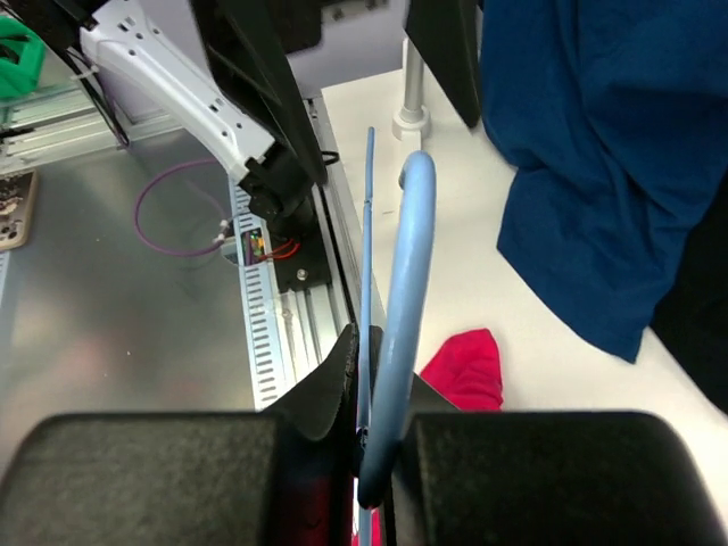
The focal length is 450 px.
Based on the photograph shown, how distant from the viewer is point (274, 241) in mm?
604

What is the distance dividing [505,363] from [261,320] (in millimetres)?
299

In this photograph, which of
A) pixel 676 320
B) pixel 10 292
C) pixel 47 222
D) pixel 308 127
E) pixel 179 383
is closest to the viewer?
pixel 308 127

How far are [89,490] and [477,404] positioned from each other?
0.451 meters

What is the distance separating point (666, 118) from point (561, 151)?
0.119m

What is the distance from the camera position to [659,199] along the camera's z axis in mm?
469

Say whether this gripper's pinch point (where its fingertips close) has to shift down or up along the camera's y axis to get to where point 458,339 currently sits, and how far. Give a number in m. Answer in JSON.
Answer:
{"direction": "down", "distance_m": 0.050}

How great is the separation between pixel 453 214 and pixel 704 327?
0.310m

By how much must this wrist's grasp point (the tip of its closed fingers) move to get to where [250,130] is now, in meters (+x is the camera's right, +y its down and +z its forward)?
(-0.123, -0.176, 0.322)

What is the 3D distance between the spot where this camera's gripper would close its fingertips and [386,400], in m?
0.085

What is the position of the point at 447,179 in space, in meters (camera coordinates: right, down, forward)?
(0.113, -0.141, 0.634)

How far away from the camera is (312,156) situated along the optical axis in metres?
0.192

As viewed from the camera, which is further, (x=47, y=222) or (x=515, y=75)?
(x=47, y=222)

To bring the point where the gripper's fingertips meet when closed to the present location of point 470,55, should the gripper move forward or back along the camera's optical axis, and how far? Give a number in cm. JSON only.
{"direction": "forward", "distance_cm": 5.4}

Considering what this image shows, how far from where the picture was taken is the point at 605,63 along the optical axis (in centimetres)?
44.9

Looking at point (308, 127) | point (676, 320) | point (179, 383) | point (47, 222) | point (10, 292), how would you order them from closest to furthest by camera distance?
point (308, 127)
point (676, 320)
point (179, 383)
point (10, 292)
point (47, 222)

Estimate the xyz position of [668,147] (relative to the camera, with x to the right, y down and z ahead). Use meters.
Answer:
(0.309, -0.134, 0.453)

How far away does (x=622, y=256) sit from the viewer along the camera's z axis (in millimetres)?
505

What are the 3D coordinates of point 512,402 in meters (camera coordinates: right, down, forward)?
(0.157, 0.135, 0.484)

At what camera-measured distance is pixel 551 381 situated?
48.9 cm

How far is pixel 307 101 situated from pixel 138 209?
328mm

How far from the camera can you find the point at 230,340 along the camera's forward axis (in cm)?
55.1

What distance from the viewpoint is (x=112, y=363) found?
1.812 ft

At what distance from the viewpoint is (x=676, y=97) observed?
402 millimetres

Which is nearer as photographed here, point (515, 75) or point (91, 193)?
point (515, 75)

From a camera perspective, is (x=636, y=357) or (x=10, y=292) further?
(x=10, y=292)

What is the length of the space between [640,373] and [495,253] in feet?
0.695
